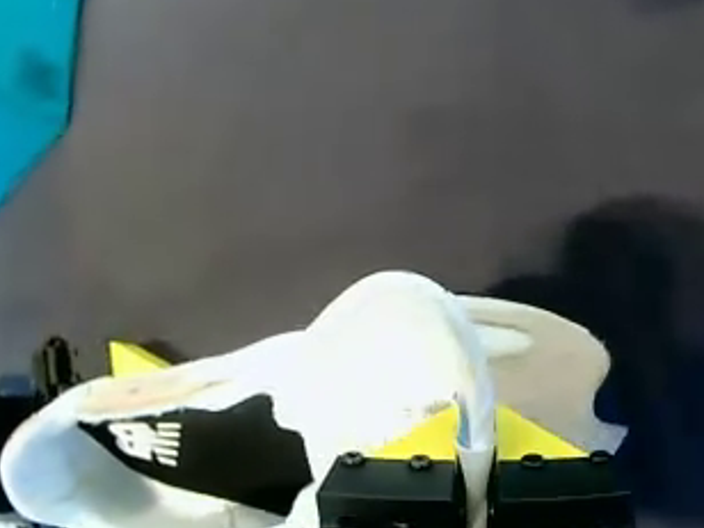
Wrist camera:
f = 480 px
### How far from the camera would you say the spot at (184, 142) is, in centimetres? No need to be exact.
28 centimetres

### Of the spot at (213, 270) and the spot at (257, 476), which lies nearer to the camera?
The spot at (257, 476)

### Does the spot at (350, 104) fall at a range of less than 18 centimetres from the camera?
Nope

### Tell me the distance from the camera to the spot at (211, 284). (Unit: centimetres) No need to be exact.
27 centimetres

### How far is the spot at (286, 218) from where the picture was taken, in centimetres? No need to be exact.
25 centimetres

